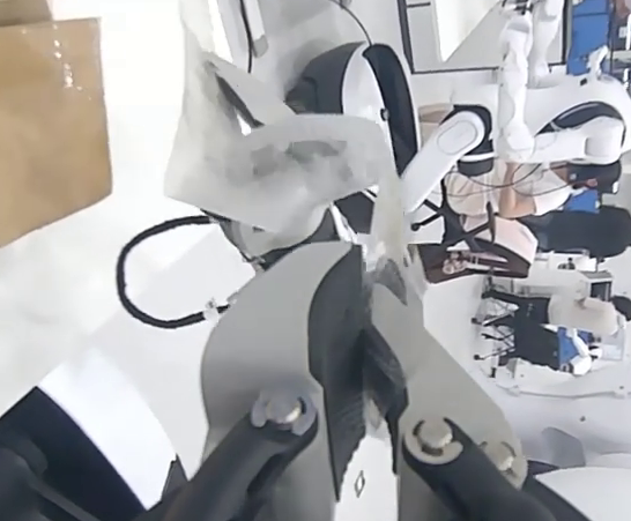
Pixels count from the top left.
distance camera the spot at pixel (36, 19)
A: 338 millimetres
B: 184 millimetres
A
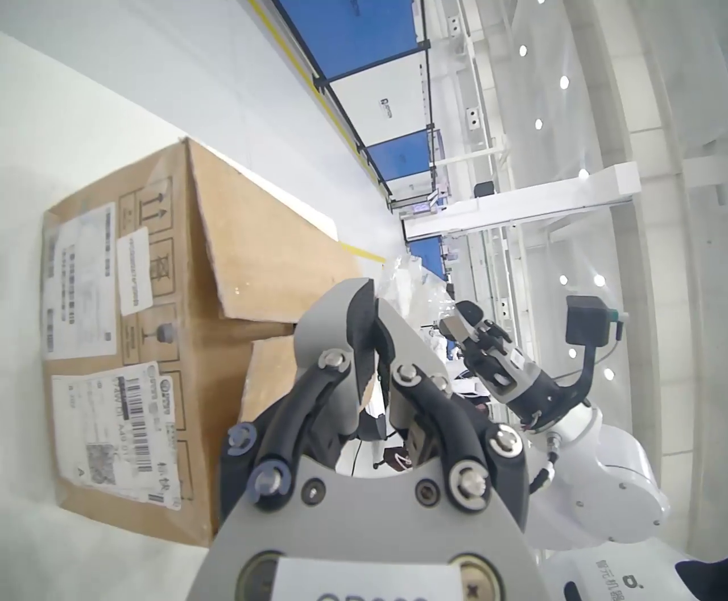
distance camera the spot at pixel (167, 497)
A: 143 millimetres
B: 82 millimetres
A
